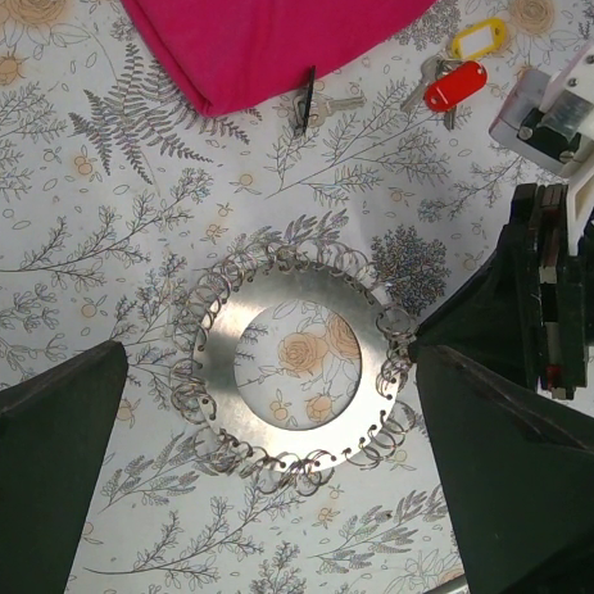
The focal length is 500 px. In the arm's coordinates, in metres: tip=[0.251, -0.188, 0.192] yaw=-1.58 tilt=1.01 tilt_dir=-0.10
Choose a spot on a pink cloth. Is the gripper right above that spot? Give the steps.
Pink cloth: pixel (236, 41)
Where the gripper would land: (231, 355)
Gap right in the picture ≈ -0.002 m
Gap up in the picture ≈ 0.205 m
Picture right, in the arm's axes = (cos(yaw), sin(yaw)) = (cos(-1.58), sin(-1.58)) = (-0.009, -1.000)
Picture up, in the arm's axes = (-sin(yaw), cos(yaw)) = (1.000, -0.009)
Move = gap right * picture right + gap up * picture up = -0.002 * (-0.009, -1.000) + 0.205 * (1.000, -0.009) = (0.205, 0.000) m
Goal = tip + move = (0.251, -0.188) + (0.205, 0.000) = (0.456, -0.188) m
Distance to move = sqrt(0.205^2 + 0.000^2) = 0.205 m
Lined up (within 0.02 m)? 0.205 >= 0.02, so no
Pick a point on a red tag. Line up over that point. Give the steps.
Red tag: pixel (450, 90)
Where the gripper would land: (231, 355)
Gap right in the picture ≈ 0.153 m
Gap up in the picture ≈ 0.191 m
Picture right, in the arm's axes = (cos(yaw), sin(yaw)) = (cos(-1.58), sin(-1.58)) = (-0.009, -1.000)
Picture up, in the arm's axes = (-sin(yaw), cos(yaw)) = (1.000, -0.009)
Move = gap right * picture right + gap up * picture up = 0.153 * (-0.009, -1.000) + 0.191 * (1.000, -0.009) = (0.190, -0.155) m
Goal = tip + move = (0.251, -0.188) + (0.190, -0.155) = (0.441, -0.343) m
Distance to move = sqrt(0.190^2 + (-0.155)^2) = 0.245 m
Lined up before the move (within 0.02 m)? 0.245 >= 0.02, so no
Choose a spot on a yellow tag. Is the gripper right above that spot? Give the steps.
Yellow tag: pixel (485, 36)
Where the gripper would land: (231, 355)
Gap right in the picture ≈ 0.184 m
Gap up in the picture ≈ 0.238 m
Picture right, in the arm's axes = (cos(yaw), sin(yaw)) = (cos(-1.58), sin(-1.58)) = (-0.009, -1.000)
Picture up, in the arm's axes = (-sin(yaw), cos(yaw)) = (1.000, -0.009)
Move = gap right * picture right + gap up * picture up = 0.184 * (-0.009, -1.000) + 0.238 * (1.000, -0.009) = (0.236, -0.186) m
Goal = tip + move = (0.251, -0.188) + (0.236, -0.186) = (0.487, -0.374) m
Distance to move = sqrt(0.236^2 + (-0.186)^2) = 0.300 m
Lined up (within 0.02 m)? 0.300 >= 0.02, so no
